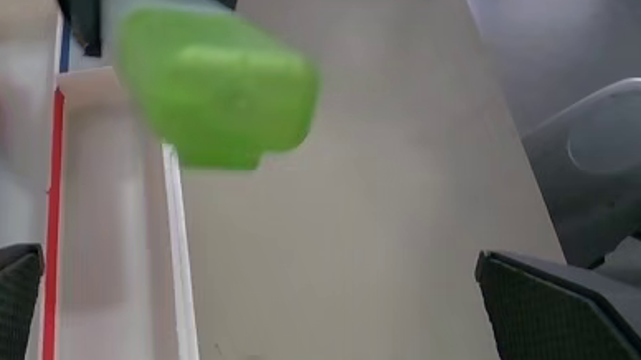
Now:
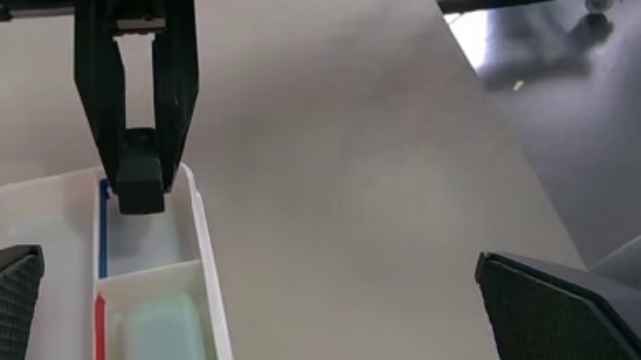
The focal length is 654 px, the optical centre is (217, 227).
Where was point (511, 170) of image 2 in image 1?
[451, 10]
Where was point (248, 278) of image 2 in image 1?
hidden
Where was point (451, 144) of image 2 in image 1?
out of view
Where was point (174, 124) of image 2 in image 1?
moved
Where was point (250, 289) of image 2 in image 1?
hidden
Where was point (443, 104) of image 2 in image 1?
out of view
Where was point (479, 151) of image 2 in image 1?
out of view
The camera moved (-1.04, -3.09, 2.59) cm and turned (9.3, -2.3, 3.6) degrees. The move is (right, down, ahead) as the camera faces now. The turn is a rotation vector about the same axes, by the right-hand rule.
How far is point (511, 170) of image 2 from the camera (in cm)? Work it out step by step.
Same point in image 1: (451, 10)
Lens distortion: small
Without the rotation = (451, 10) rotated by (-9.3, 2.3, -3.6) degrees = (460, 106)
Shift in y = 106 - 170 = -64 px
Pixels from centre = 106 - 227 = -121 px
Depth = (focal length * move down - pixels from centre * move ahead) / shift = (654 * (-3.09) - (-121) * 2.59) / (-64) = (-2020.86 - (-313.39)) / (-64) = -1707.47 / (-64) = 26.7 cm
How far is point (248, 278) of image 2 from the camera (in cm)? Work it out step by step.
Same point in image 1: hidden, so can't triangulate
Depth by eye: about 23.4 cm
